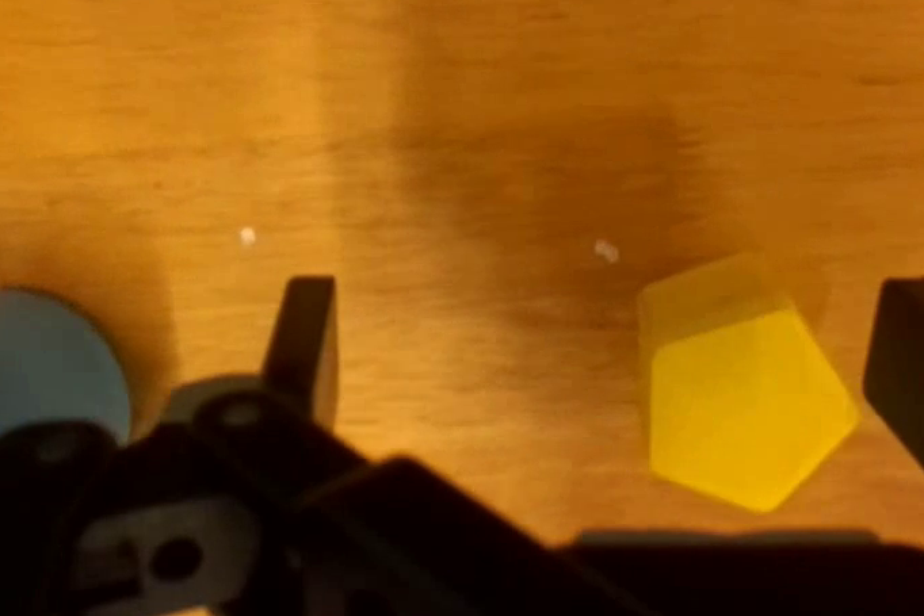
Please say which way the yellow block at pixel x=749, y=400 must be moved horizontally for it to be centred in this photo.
left
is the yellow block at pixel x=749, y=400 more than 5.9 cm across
no
